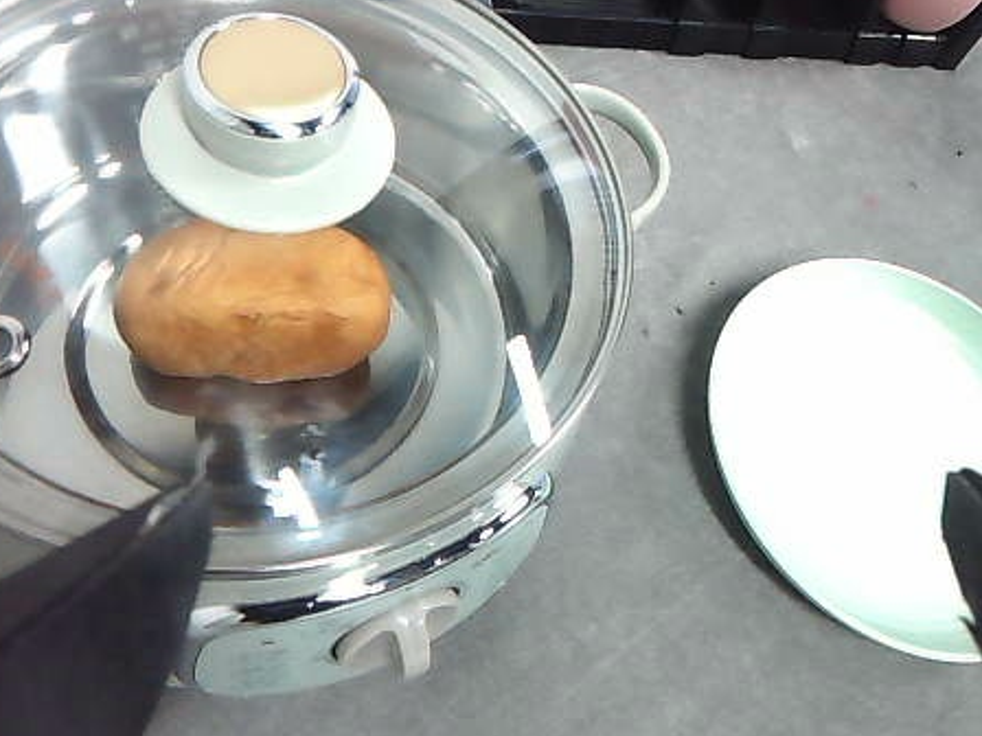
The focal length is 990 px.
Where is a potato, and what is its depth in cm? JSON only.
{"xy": [215, 301], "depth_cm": 34.1}
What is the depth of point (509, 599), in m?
0.406
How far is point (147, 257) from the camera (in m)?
0.351
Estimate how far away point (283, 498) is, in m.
0.376
